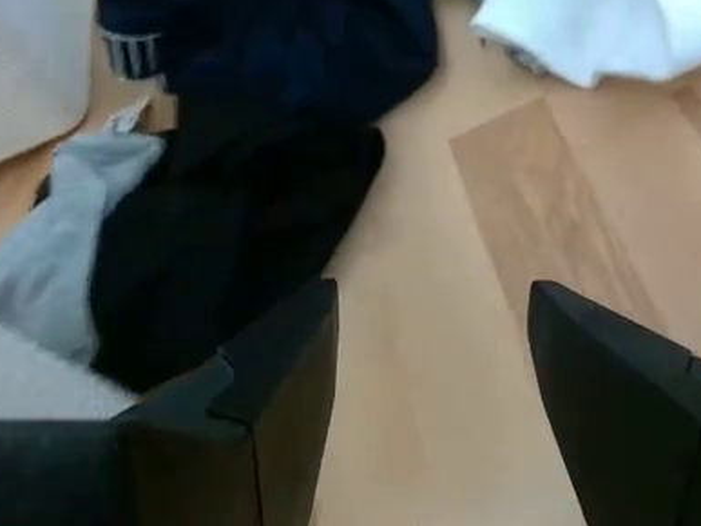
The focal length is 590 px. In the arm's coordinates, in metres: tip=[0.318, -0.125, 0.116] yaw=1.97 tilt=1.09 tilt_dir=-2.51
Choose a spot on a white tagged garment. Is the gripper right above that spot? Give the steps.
White tagged garment: pixel (26, 291)
Spot straight below the gripper: (549, 462)
Offset right in the picture ≈ -0.190 m
Offset up in the picture ≈ 0.072 m
Picture right, in the arm's axes = (cos(yaw), sin(yaw)) = (cos(1.97), sin(1.97)) = (-0.389, 0.921)
Picture up, in the arm's axes = (-sin(yaw), cos(yaw)) = (-0.921, -0.389)
Move = offset right · picture right + offset up · picture up = -0.190 · (-0.389, 0.921) + 0.072 · (-0.921, -0.389) = (0.008, -0.203) m
New position = tip + move = (0.318, -0.125) + (0.008, -0.203) = (0.326, -0.328) m
Distance to move = √(0.008² + (-0.203)²) = 0.203 m
Lined up (within 0.02 m)? 0.203 ≥ 0.02, so no
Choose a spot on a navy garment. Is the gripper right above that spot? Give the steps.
Navy garment: pixel (279, 8)
Spot straight below the gripper: (549, 462)
Offset right in the picture ≈ -0.084 m
Offset up in the picture ≈ 0.208 m
Picture right, in the arm's axes = (cos(yaw), sin(yaw)) = (cos(1.97), sin(1.97)) = (-0.389, 0.921)
Picture up, in the arm's axes = (-sin(yaw), cos(yaw)) = (-0.921, -0.389)
Move = offset right · picture right + offset up · picture up = -0.084 · (-0.389, 0.921) + 0.208 · (-0.921, -0.389) = (-0.159, -0.158) m
New position = tip + move = (0.318, -0.125) + (-0.159, -0.158) = (0.159, -0.283) m
Distance to move = √((-0.159)² + (-0.158)²) = 0.224 m
Lined up (within 0.02 m)? 0.224 ≥ 0.02, so no
